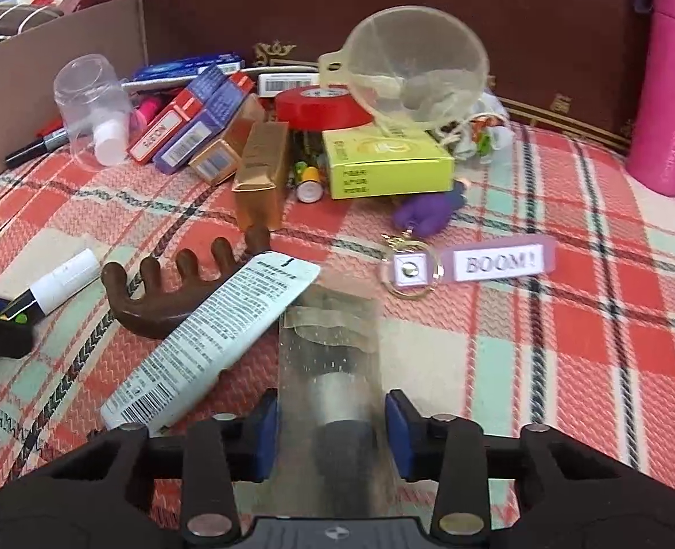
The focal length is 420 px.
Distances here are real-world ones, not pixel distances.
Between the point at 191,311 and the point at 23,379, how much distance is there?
95mm

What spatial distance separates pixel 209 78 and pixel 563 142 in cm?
30.4

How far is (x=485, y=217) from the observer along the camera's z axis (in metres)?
0.26

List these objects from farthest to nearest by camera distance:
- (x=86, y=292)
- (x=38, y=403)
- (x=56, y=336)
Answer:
1. (x=86, y=292)
2. (x=56, y=336)
3. (x=38, y=403)

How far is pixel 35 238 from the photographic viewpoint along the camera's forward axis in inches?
9.34

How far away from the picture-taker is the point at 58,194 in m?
0.27

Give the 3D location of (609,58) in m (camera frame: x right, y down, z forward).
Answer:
(0.246, -0.200, 0.297)

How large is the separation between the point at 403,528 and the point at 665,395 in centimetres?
19.2

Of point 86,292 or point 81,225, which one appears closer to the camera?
point 86,292

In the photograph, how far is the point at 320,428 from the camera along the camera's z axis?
11.6cm

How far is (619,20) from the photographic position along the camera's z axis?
27.0 centimetres

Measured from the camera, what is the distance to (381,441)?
118mm

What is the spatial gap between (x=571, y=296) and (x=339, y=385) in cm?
15.6

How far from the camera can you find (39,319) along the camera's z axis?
18.5cm

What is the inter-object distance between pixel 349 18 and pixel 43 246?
0.33 meters

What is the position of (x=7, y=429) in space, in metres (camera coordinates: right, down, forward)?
(-0.149, 0.067, 0.141)

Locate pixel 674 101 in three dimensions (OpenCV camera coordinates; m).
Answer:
(0.271, -0.144, 0.246)

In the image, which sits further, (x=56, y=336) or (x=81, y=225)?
(x=81, y=225)

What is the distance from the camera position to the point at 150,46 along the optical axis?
0.44m

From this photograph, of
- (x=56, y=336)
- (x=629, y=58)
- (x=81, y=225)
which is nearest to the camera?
(x=56, y=336)

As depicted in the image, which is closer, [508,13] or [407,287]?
[407,287]

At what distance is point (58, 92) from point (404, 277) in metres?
0.26

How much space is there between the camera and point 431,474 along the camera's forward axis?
0.09 metres
